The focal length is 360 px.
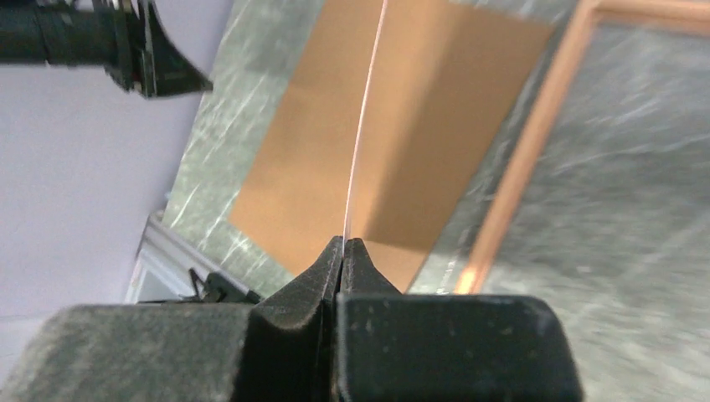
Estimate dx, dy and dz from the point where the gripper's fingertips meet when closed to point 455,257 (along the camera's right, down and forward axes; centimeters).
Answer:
(11.0, 4.6, 25.7)

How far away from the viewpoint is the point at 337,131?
492 millimetres

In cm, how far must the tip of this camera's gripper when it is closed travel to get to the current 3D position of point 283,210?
39.2

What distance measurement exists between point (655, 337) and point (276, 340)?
0.40 m

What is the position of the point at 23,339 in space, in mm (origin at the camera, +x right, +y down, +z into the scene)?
(-536, 222, 570)

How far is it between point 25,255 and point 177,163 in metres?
0.25

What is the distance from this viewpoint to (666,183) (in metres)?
0.32

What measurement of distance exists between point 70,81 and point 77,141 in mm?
86

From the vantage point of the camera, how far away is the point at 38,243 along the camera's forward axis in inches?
21.14

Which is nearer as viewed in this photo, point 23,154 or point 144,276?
point 23,154

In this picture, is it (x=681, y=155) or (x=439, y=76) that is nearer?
(x=681, y=155)

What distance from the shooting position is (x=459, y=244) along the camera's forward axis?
0.41 metres

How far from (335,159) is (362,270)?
0.40 meters

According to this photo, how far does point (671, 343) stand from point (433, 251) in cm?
22.4

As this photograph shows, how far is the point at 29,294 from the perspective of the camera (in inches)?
21.81

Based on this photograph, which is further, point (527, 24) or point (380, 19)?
point (380, 19)

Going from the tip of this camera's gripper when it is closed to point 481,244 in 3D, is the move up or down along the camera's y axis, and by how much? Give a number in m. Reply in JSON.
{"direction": "down", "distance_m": 0.029}

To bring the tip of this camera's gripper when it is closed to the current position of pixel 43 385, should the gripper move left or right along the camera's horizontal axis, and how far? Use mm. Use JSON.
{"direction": "left", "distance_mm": 20}

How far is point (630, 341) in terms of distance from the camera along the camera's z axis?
326 millimetres

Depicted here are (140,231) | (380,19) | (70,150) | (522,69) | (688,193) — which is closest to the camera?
(688,193)

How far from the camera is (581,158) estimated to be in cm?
35.5

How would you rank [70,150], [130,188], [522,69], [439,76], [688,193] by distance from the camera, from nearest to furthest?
[688,193] < [522,69] < [439,76] < [70,150] < [130,188]

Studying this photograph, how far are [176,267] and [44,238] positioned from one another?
0.19 metres

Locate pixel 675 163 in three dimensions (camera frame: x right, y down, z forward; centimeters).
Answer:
(27.9, -3.2, 32.0)

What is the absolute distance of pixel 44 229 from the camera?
53.6 cm

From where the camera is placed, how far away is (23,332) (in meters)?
0.57

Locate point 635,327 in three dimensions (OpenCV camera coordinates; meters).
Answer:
(0.248, 0.116, 0.325)
